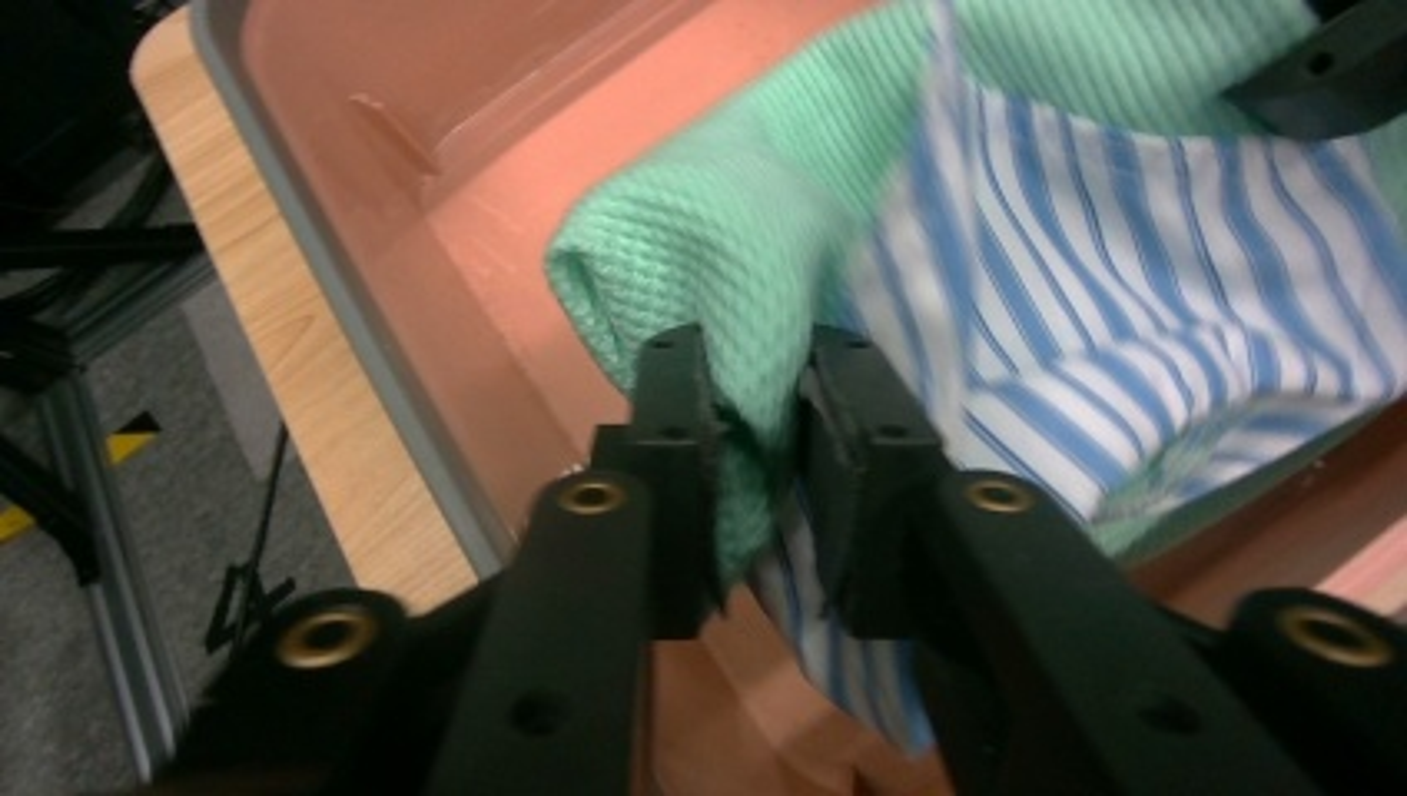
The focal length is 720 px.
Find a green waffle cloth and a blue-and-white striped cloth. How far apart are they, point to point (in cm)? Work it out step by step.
Green waffle cloth: pixel (705, 240), depth: about 10.6 cm
Blue-and-white striped cloth: pixel (1129, 290), depth: about 10.9 cm
Difference across the image: about 6.5 cm
Depth difference = 10.9 - 10.6 = 0.3 cm
Total distance = sqrt(difference across the image^2 + depth difference^2) = sqrt(6.5^2 + 0.3^2) = 6.5 cm
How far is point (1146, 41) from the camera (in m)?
0.113
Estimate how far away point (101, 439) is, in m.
1.097
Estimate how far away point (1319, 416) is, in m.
0.107
